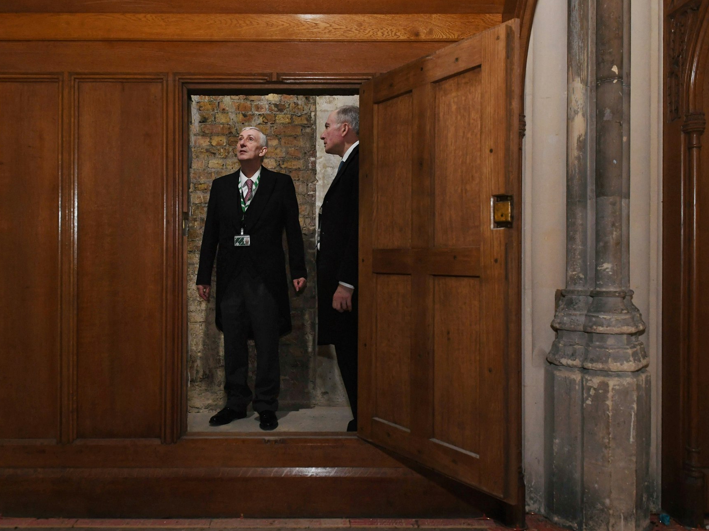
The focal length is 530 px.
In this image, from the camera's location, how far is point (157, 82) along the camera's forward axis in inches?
101

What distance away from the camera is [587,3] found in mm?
2423

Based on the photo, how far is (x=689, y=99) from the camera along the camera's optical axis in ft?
8.00

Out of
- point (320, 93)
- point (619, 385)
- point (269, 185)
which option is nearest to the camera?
point (619, 385)

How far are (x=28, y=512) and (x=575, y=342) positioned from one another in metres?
2.68

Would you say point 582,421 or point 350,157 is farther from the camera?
point 350,157

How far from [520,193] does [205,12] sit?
172 cm

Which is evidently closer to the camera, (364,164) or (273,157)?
(364,164)

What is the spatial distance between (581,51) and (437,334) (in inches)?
57.3

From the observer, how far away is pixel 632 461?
229 centimetres

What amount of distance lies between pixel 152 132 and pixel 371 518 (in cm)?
213

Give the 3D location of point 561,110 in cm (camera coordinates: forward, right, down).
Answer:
(252, 98, -73)

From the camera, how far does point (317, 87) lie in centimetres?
261

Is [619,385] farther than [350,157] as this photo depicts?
No

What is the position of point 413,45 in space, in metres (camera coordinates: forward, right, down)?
(2.58, 0.29, -1.07)

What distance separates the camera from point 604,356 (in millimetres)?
2328

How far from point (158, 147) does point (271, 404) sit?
1608 millimetres

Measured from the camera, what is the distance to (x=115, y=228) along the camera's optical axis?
2.54m

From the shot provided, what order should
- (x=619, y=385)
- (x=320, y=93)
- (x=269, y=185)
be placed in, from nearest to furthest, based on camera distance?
(x=619, y=385) < (x=320, y=93) < (x=269, y=185)

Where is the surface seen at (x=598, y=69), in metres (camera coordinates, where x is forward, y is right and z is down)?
(2.41, 1.10, -0.89)

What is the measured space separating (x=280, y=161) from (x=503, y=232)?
2241mm

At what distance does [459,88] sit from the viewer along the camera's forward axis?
222 centimetres

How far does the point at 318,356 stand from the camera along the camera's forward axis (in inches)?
156
